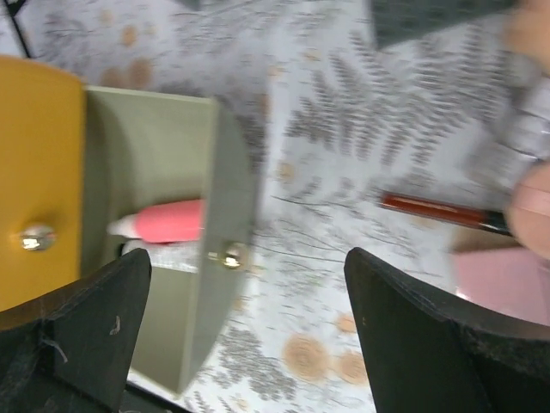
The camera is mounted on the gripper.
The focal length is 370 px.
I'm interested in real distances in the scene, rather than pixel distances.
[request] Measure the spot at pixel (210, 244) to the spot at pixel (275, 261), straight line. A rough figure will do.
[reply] 89 mm
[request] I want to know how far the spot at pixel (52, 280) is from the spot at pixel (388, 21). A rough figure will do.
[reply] 314 mm
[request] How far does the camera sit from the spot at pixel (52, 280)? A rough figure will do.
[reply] 285 mm
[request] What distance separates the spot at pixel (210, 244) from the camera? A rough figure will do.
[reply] 248 mm
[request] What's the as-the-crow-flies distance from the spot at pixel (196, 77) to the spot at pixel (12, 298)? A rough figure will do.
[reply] 233 mm
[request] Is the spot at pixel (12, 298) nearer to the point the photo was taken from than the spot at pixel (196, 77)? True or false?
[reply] true
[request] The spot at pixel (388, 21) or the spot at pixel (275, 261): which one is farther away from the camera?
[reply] the spot at pixel (275, 261)
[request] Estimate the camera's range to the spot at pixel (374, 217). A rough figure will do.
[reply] 282 mm
